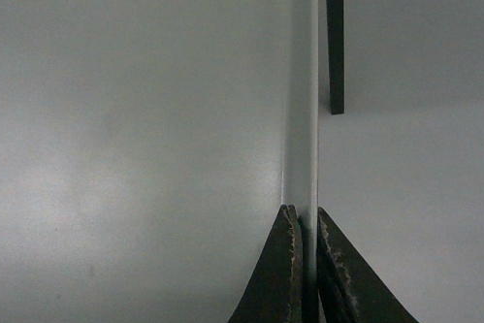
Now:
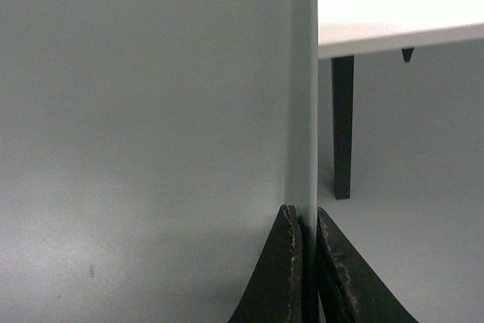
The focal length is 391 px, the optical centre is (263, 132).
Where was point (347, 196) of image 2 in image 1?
[342, 111]
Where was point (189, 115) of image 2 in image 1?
out of view
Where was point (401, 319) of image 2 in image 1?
on the gripper
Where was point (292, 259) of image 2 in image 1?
on the gripper
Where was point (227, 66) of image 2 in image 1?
out of view
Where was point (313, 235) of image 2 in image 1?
on the gripper
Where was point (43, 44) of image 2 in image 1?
out of view
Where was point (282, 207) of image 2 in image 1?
on the gripper
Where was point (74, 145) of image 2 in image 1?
out of view
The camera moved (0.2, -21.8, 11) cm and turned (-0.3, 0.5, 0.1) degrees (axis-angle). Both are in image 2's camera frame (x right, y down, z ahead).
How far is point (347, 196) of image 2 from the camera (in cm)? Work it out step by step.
Same point in image 1: (342, 111)
Lens distortion: small
With the camera's turn undone = (342, 111) rotated by (0.3, -0.5, -0.1) degrees = (338, 109)
Disparity in y = 109 - 196 = -87 px
Pixels from centre = 109 - 132 = -23 px
Depth = (focal length · move down - pixels from centre · move ahead) / disparity = (391 · (-21.8) - (-23) · 11) / (-87) = (-8523.8 - (-253)) / (-87) = -8270.8 / (-87) = 95.1 cm
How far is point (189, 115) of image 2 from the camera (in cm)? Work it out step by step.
Same point in image 1: out of view, so can't triangulate
Estimated depth ≈ 12.6 cm
